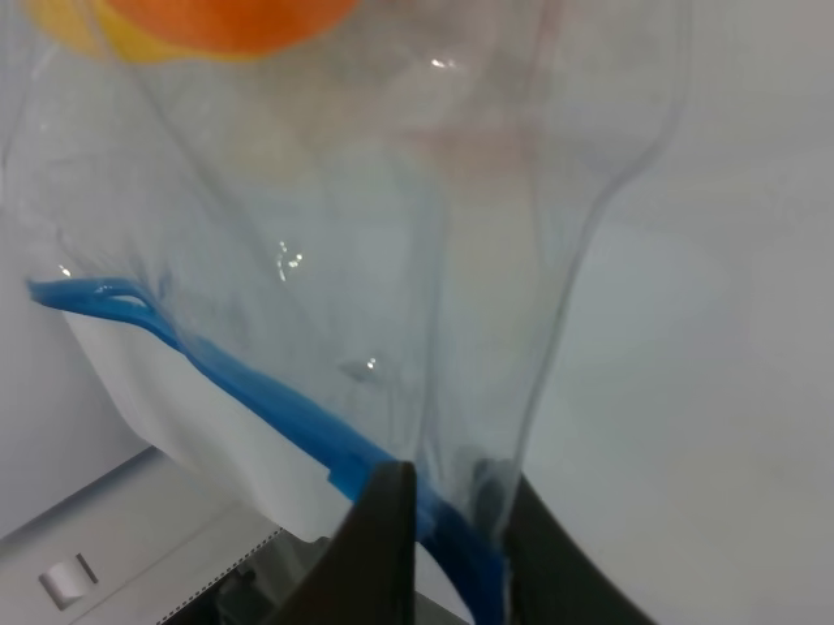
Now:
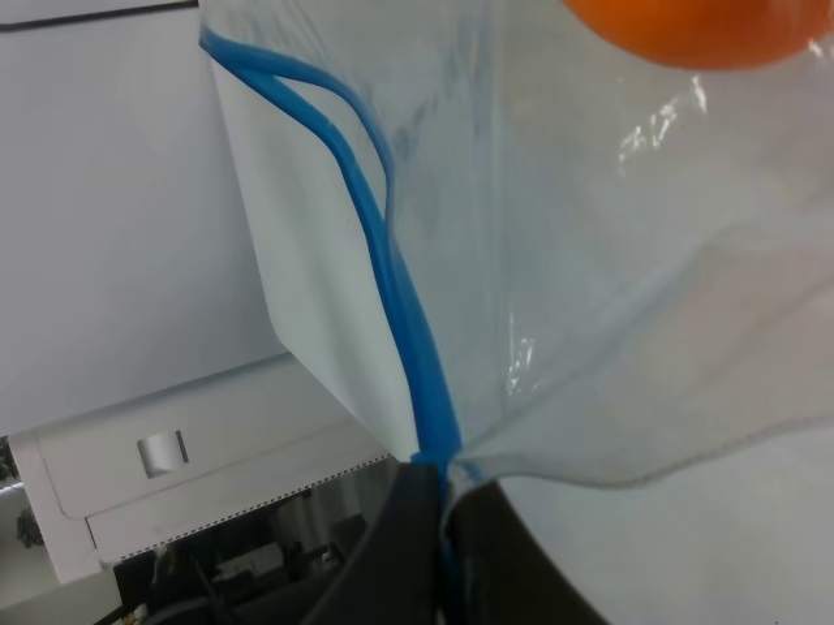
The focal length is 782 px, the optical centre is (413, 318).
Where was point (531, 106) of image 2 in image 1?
[240, 177]
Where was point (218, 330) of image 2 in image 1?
[74, 444]
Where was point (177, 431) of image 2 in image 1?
[78, 555]
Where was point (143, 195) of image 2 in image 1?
out of view
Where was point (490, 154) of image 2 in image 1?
[227, 224]
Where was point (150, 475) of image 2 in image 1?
[62, 607]
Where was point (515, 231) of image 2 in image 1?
[267, 286]
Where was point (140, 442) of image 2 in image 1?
[42, 576]
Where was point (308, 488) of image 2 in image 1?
[231, 570]
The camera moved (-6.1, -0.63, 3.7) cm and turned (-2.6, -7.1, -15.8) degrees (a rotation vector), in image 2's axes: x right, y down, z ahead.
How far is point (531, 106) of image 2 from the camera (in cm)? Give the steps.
Match in image 1: (240, 177)
Lens distortion: small
Corrected for the turn = (240, 177) rotated by (2.6, 7.1, 15.8) degrees = (386, 115)
Disparity in x = 386 - 531 = -145 px
Pixels from centre = 386 - 413 = -27 px
Depth = (focal length * move right - pixels from centre * move ahead) / disparity = (782 * (-6.1) - (-27) * 3.7) / (-145) = (-4770.2 - (-99.9)) / (-145) = -4670.3 / (-145) = 32.2 cm
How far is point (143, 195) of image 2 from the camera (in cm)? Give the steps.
Match in image 1: out of view, so can't triangulate
Depth by eye ≈ 74.7 cm
